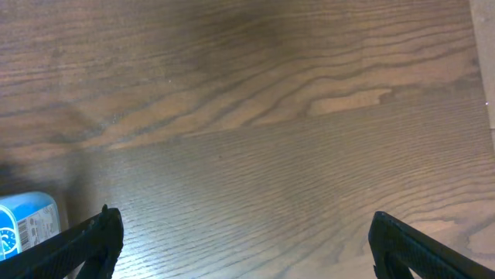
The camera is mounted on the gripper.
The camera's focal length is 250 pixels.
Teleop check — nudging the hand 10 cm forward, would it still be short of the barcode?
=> no
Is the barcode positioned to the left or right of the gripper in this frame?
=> The side of the gripper that the barcode is on is the left.
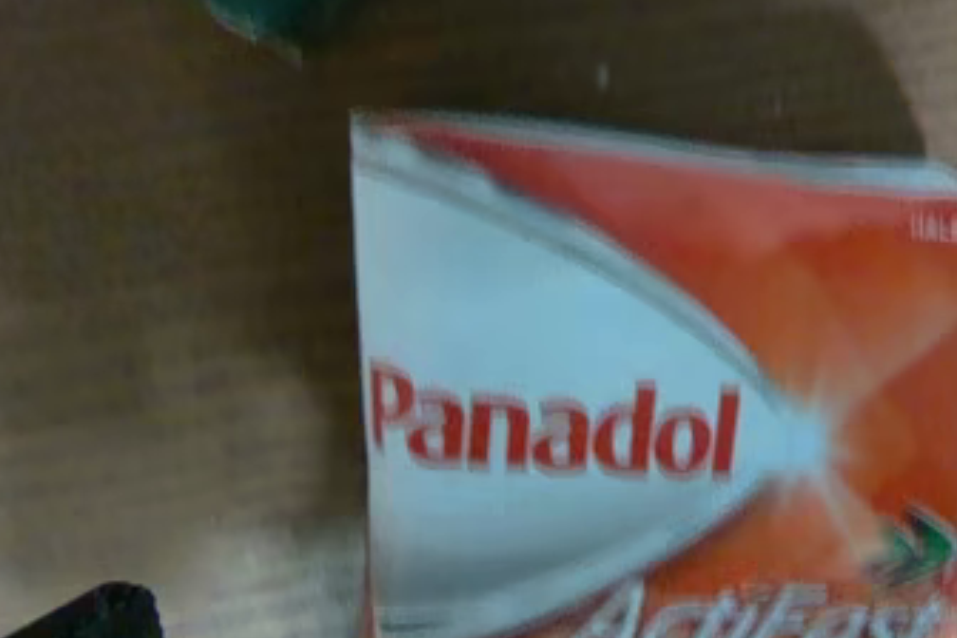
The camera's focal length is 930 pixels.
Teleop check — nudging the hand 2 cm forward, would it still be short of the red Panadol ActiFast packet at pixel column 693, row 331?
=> no
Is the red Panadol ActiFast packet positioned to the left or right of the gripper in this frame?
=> The side of the gripper that the red Panadol ActiFast packet is on is the right.
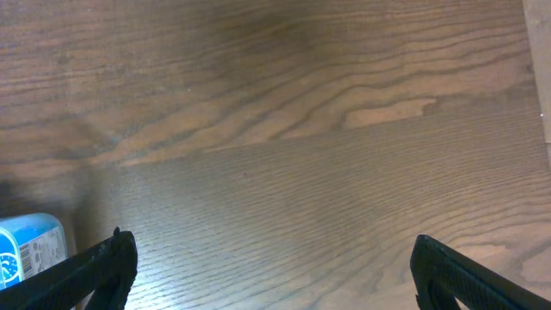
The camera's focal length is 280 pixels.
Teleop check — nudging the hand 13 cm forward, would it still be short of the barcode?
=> no
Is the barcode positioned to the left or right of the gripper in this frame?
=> The side of the gripper that the barcode is on is the left.
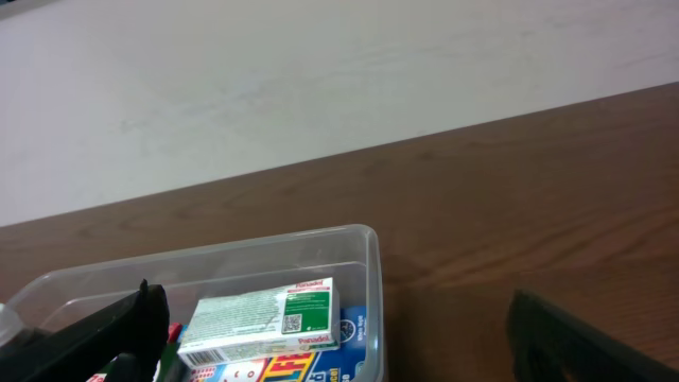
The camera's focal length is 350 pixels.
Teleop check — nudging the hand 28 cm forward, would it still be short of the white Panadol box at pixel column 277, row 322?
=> no
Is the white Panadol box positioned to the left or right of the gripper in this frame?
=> The side of the gripper that the white Panadol box is on is the left.
